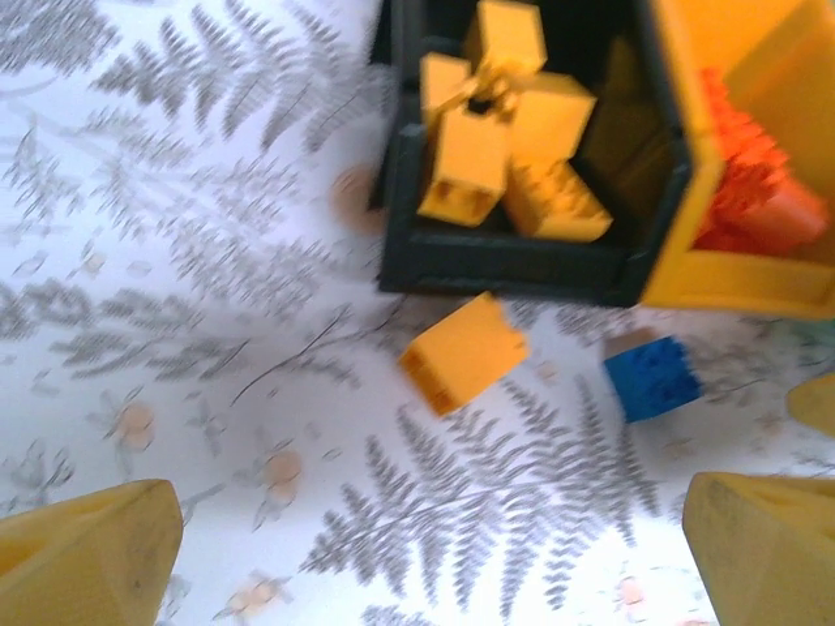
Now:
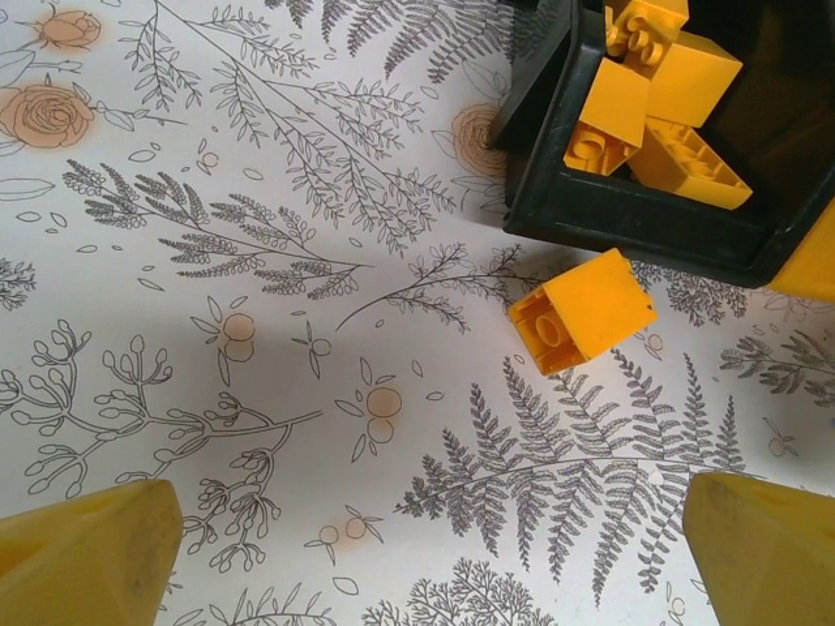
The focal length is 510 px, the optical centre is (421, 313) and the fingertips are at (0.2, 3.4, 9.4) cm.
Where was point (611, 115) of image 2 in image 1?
[468, 168]
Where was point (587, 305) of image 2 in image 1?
[457, 353]
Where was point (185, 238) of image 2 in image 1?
[77, 339]
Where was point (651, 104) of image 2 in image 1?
[515, 147]
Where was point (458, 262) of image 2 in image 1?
[346, 322]
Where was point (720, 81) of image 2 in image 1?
[575, 118]
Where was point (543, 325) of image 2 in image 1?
[425, 374]
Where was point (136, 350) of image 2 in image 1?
[36, 454]
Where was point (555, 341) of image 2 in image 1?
[439, 387]
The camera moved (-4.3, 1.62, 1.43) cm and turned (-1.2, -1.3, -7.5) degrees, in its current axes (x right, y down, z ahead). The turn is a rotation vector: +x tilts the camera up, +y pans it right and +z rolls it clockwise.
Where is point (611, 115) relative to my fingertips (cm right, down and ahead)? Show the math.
In image 1: (468, 168)
Lens distortion: small
Corrected for the turn = (468, 168) rotated by (1.2, 1.3, 7.5) degrees = (499, 164)
Parallax in x = 499 - 611 = -112 px
Pixels from centre = 499 - 421 = 78 px
Depth = (focal length * move right - pixels from centre * move ahead) / parallax = (510 * (-4.3) - 78 * 1.43) / (-112) = (-2193 - 111.54) / (-112) = -2304.54 / (-112) = 20.6 cm
Right of the camera: about 7.7 cm
Down from the camera: about -8.1 cm
Offset = (right, down, depth) - fingertips = (7.7, -8.1, 20.6) - (0.2, 3.4, 9.4) = (7.5, -11.5, 11.2) cm
Between the fingers? no
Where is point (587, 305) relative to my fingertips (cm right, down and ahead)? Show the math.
In image 1: (457, 353)
Lens distortion: small
Corrected for the turn = (457, 353) rotated by (1.2, 1.3, 7.5) degrees = (464, 347)
Parallax in x = 464 - 587 = -123 px
Pixels from centre = 464 - 421 = 43 px
Depth = (focal length * move right - pixels from centre * move ahead) / parallax = (510 * (-4.3) - 43 * 1.43) / (-123) = (-2193 - 61.49) / (-123) = -2254.49 / (-123) = 18.3 cm
Right of the camera = (x - centre x) * depth / focal length = (587 - 421) * 18.3 / 510 = 6.0 cm
Down from the camera = (y - centre y) * depth / focal length = (305 - 313) * 18.3 / 510 = -0.3 cm
Offset = (right, down, depth) - fingertips = (6.0, -0.3, 18.3) - (0.2, 3.4, 9.4) = (5.8, -3.7, 8.9) cm
Between the fingers? no
